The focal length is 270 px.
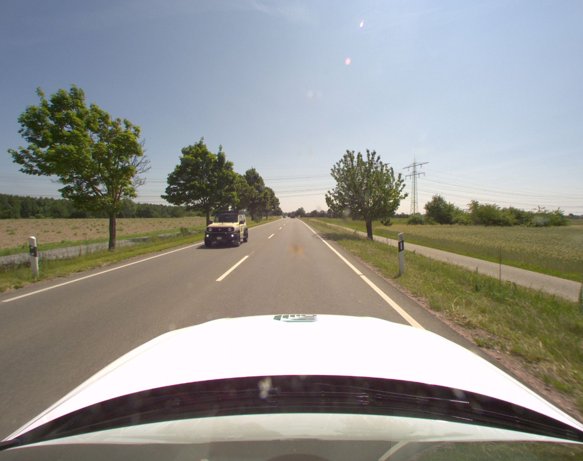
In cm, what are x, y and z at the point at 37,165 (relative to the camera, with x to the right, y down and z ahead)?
(-1275, -323, 1320)

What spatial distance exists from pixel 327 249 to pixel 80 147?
37.7 ft

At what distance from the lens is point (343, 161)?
20.1 m

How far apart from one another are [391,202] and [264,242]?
918 cm

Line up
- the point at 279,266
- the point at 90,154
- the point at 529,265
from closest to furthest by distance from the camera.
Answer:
the point at 279,266 → the point at 90,154 → the point at 529,265

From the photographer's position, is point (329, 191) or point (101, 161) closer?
point (101, 161)

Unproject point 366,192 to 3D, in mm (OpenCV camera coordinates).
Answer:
(5323, -2660, 18715)

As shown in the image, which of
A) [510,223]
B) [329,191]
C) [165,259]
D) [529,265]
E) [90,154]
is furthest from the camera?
[510,223]

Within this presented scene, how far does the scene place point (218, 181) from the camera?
26512 mm

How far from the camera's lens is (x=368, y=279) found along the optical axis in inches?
246

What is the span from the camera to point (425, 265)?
8.43 m

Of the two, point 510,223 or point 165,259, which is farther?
point 510,223

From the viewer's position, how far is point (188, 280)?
6.45 metres

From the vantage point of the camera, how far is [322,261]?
8802mm

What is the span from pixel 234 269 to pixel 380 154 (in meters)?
16.0

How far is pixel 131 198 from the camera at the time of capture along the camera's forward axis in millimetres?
14899

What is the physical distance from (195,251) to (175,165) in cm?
1882

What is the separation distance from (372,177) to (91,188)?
16.8 m

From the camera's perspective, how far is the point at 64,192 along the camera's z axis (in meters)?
11.7

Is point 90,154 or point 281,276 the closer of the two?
point 281,276

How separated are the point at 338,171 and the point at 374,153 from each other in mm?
3090

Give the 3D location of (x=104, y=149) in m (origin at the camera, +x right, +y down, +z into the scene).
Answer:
(-9.13, -3.89, 12.73)

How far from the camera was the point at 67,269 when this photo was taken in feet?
24.5
